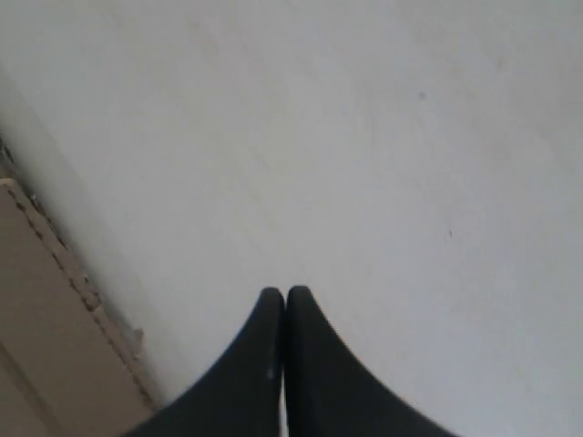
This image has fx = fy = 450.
How far laterally do the gripper fingers have to travel to be aligned with the brown strip @ (36, 320) (millimetres)? Number only. Use signs: + is right.
=> -131
Determine the axial distance between the fingertips and the brown strip @ (36, 320). Measure in millimetres. Number only.
=> 100
